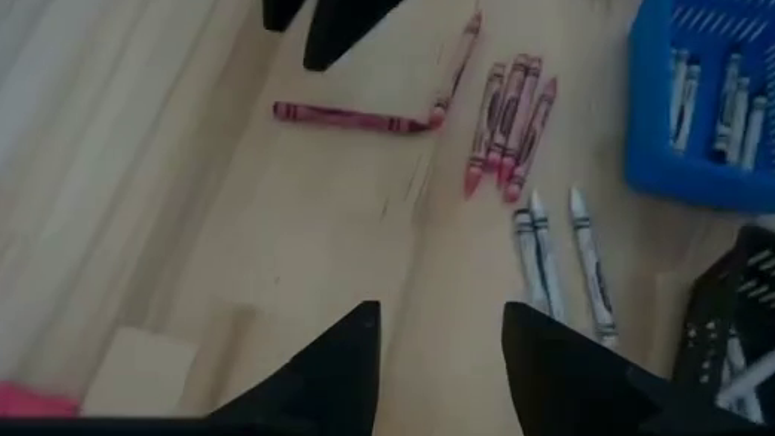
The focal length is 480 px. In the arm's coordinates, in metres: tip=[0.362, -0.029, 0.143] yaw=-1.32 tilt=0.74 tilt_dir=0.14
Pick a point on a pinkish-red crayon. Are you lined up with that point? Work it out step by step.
Pinkish-red crayon: pixel (290, 112)
Spot straight below the gripper: (394, 388)
Offset right in the picture ≈ -0.062 m
Offset up in the picture ≈ 0.156 m
Picture right, in the arm's axes = (cos(yaw), sin(yaw)) = (cos(-1.32), sin(-1.32)) = (0.248, -0.969)
Picture up, in the arm's axes = (-sin(yaw), cos(yaw)) = (0.969, 0.248)
Move = offset right · picture right + offset up · picture up = -0.062 · (0.248, -0.969) + 0.156 · (0.969, 0.248) = (0.136, 0.099) m
New position = tip + move = (0.362, -0.029) + (0.136, 0.099) = (0.498, 0.070) m
Length of the move = √(0.136² + 0.099²) = 0.168 m
Lined up (within 0.02 m)? 0.168 ≥ 0.02, so no
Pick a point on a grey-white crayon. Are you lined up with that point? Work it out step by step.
Grey-white crayon: pixel (579, 209)
Spot straight below the gripper: (394, 388)
Offset right in the picture ≈ 0.107 m
Offset up in the picture ≈ 0.100 m
Picture right, in the arm's axes = (cos(yaw), sin(yaw)) = (cos(-1.32), sin(-1.32)) = (0.248, -0.969)
Picture up, in the arm's axes = (-sin(yaw), cos(yaw)) = (0.969, 0.248)
Move = offset right · picture right + offset up · picture up = 0.107 · (0.248, -0.969) + 0.100 · (0.969, 0.248) = (0.123, -0.079) m
New position = tip + move = (0.362, -0.029) + (0.123, -0.079) = (0.485, -0.108) m
Length of the move = √(0.123² + (-0.079)²) = 0.146 m
Lined up (within 0.02 m)? 0.146 ≥ 0.02, so no
